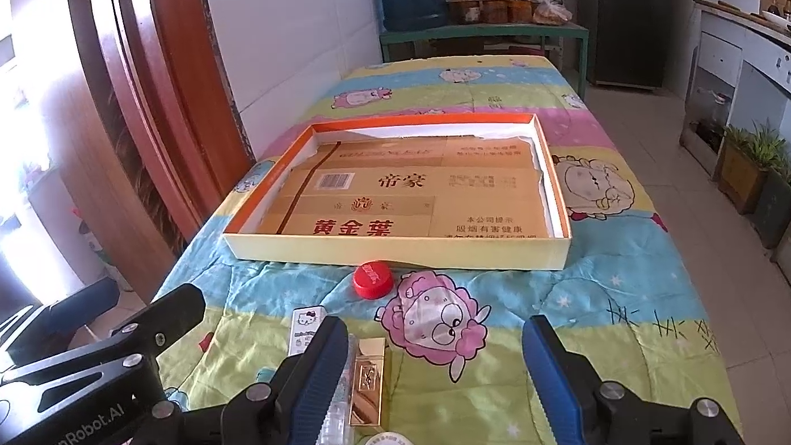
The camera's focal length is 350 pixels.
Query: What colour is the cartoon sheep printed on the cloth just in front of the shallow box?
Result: The sheep is mostly pink.
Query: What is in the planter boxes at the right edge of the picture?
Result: Green leafy plants are growing there.
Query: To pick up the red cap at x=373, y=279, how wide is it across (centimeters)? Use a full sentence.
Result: For the red cap at x=373, y=279, the width is 3.2 cm.
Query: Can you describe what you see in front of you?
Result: I see a long table covered with a colourful cartoon-sheep cloth, holding a shallow box lined with printed cardboard, a round red cap and a few small items, with dark gripper parts in the foreground.
